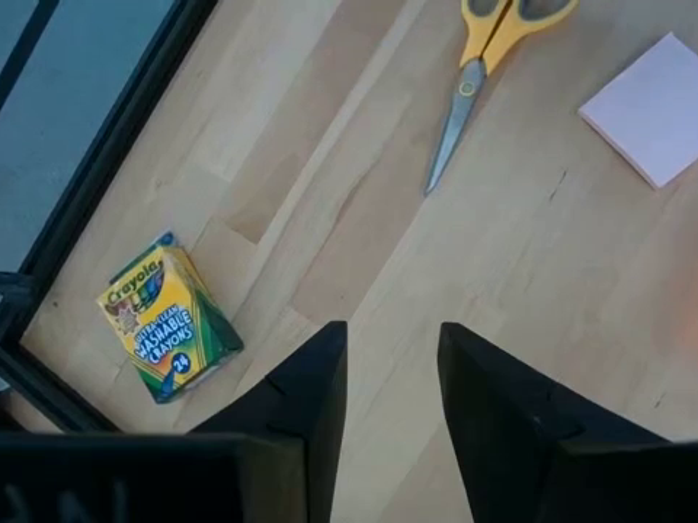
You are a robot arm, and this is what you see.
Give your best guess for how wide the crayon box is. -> Roughly 2.9 inches.
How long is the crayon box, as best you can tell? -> 4.2 inches end to end.
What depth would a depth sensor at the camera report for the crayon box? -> Maybe 13.7 inches.
